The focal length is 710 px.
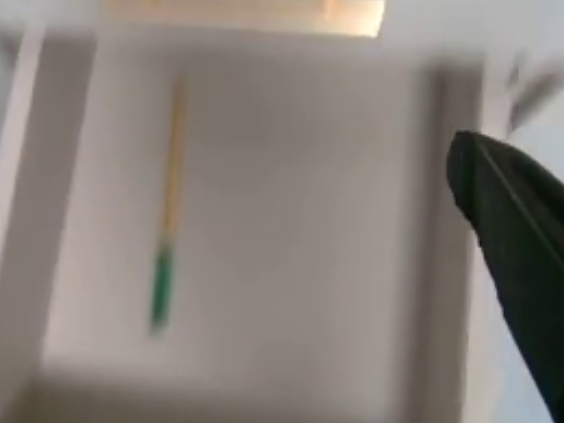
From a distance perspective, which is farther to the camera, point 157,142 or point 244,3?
point 157,142

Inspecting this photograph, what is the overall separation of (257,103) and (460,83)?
166 millimetres

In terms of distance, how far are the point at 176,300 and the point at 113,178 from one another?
0.400ft

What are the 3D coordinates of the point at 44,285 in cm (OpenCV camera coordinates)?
(-20.7, 6.5, 59.4)

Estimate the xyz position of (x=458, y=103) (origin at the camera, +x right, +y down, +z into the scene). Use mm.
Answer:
(132, -85, 581)

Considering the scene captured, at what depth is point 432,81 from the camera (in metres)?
0.641

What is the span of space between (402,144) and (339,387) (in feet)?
0.692

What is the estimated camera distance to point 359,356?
619 mm

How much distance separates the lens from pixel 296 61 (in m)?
0.632

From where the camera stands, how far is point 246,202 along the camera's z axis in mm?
628

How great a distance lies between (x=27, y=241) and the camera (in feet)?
1.757

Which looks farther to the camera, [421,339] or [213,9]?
[421,339]

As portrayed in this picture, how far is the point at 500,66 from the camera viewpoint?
520 mm

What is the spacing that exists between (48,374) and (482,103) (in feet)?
1.366

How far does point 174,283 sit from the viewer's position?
24.45 inches

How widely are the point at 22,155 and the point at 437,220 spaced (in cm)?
33.8

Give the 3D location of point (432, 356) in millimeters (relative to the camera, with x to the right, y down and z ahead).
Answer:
(109, 109, 581)

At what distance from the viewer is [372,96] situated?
63.4 cm

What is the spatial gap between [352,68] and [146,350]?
0.997 feet

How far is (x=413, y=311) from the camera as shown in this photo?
2.048ft
